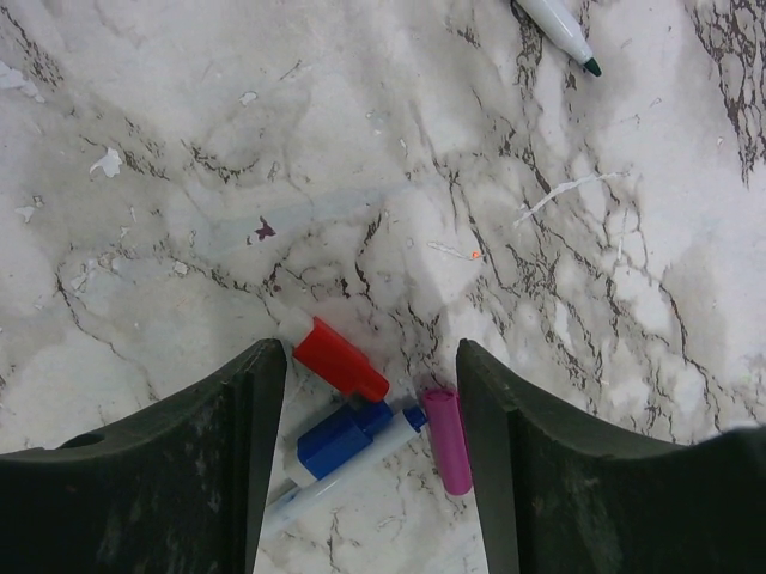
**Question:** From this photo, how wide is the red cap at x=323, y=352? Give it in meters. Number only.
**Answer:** 0.014

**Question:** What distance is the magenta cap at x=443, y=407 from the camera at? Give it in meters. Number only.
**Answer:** 0.160

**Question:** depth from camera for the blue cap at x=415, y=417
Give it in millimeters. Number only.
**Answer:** 163

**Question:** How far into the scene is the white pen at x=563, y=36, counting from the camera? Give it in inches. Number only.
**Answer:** 5.4

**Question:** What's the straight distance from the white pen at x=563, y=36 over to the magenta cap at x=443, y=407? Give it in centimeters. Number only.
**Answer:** 12.2

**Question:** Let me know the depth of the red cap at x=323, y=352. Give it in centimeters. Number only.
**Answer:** 14.5

